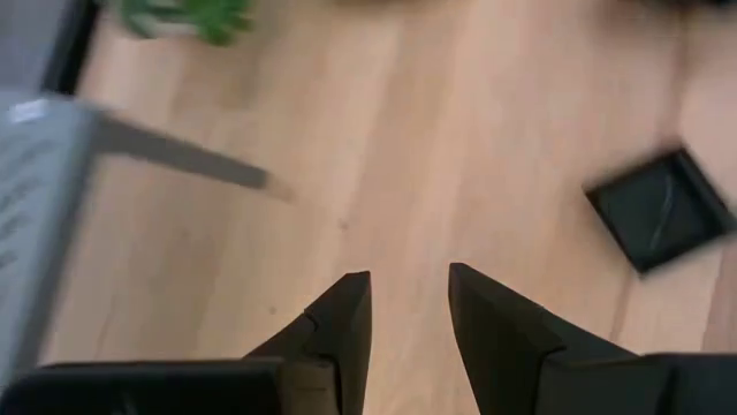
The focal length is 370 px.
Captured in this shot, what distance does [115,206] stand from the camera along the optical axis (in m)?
0.33

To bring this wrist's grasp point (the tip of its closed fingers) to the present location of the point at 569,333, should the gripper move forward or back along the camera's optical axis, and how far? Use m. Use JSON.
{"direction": "back", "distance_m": 0.046}

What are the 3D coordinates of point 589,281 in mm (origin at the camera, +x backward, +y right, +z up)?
(-238, 140, -45)

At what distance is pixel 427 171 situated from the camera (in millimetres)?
271

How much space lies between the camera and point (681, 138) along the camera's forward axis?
0.771 ft

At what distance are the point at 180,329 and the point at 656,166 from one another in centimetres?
36.4

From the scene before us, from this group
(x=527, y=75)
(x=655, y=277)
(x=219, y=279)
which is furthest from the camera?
(x=219, y=279)

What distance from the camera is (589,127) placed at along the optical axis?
0.816 ft

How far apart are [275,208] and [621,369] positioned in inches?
10.82

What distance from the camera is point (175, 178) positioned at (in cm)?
32.0

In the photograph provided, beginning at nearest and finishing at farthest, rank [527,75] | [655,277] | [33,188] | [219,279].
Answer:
[33,188] → [655,277] → [527,75] → [219,279]

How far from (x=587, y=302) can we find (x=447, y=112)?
6.25 inches

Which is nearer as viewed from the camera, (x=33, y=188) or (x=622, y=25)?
(x=33, y=188)

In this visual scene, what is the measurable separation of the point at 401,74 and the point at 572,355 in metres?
0.26

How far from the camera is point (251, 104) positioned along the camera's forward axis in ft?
1.02

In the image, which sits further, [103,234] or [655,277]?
[103,234]

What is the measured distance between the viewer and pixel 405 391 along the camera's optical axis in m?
0.26

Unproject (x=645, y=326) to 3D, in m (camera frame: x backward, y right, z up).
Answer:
(-0.227, 0.169, -0.071)

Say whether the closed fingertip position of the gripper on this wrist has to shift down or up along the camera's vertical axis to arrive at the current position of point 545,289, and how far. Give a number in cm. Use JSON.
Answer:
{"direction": "down", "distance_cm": 3.3}

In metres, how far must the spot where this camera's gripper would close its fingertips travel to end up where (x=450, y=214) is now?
0.16

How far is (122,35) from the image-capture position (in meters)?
0.35

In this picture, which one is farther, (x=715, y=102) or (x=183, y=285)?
(x=183, y=285)

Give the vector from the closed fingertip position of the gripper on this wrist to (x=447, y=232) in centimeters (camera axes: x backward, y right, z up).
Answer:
(-15.3, 4.3, 0.4)

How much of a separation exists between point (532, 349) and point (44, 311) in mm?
182

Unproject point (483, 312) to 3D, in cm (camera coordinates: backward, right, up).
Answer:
(-7.9, 2.4, -2.2)

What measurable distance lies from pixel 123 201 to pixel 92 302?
0.09 meters

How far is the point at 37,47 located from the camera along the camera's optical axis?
1.178ft
